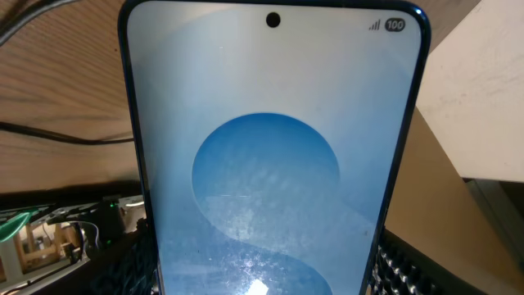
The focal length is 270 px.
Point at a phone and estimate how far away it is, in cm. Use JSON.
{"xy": [273, 83], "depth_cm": 6.9}
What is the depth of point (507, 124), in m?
0.551
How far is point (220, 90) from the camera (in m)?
0.070
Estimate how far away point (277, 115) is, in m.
0.072
